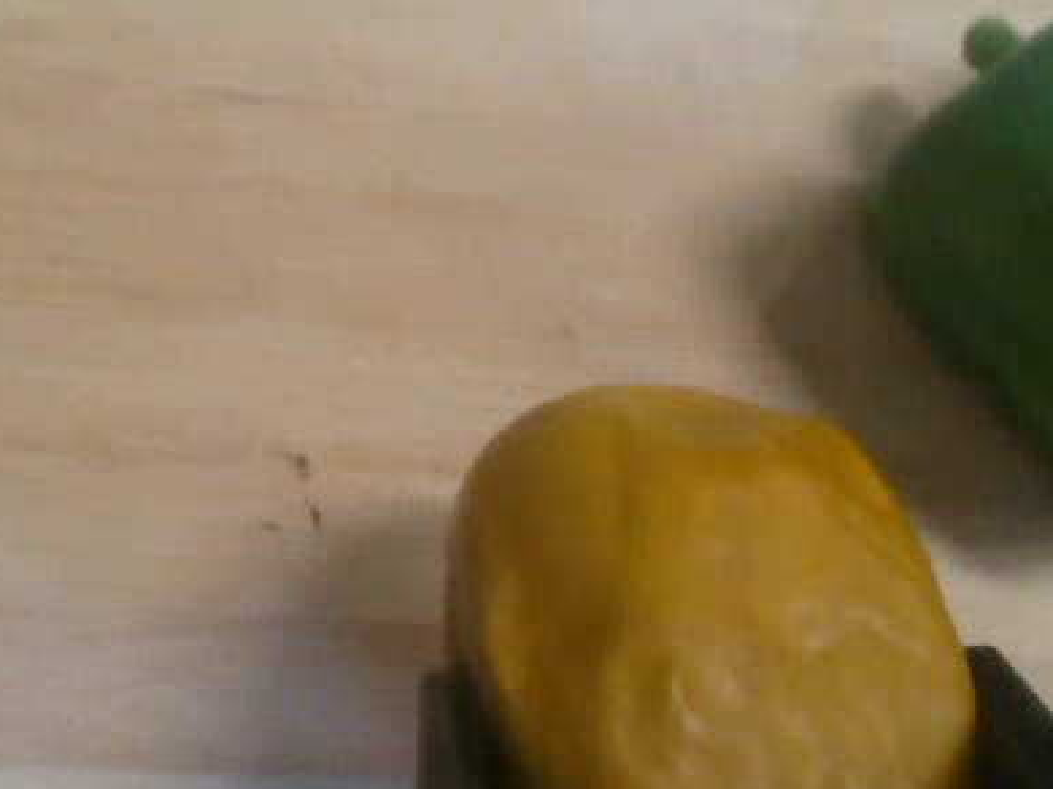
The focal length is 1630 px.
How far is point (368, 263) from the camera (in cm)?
26.8
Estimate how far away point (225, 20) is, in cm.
27.5
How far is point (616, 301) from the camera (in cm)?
27.2
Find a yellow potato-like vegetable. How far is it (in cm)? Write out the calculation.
Position in the image: (703, 636)
Edge pixels: (486, 705), (966, 679)
Size in pixels = √((966 - 486)² + (705 - 679)²) = 481 px
Real size ≈ 4.8 cm
Depth = focal length · real size / size in pixels = 1630 · 4.8 / 481 = 16.3 cm
